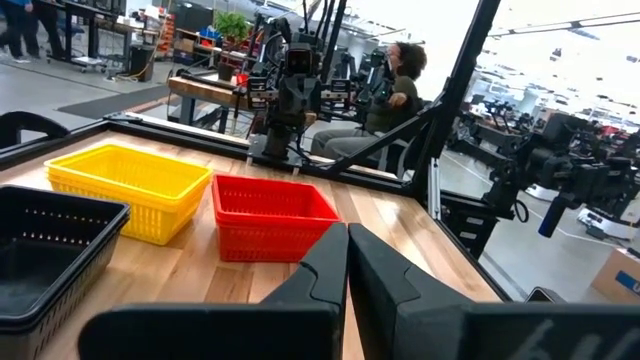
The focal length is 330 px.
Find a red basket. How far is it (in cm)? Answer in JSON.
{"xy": [283, 218], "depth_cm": 37.9}
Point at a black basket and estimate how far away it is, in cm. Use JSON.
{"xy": [61, 228], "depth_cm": 32.6}
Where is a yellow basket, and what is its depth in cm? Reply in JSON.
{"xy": [156, 183], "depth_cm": 46.5}
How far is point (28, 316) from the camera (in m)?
0.21
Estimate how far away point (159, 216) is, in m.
0.37
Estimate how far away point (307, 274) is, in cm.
6.8
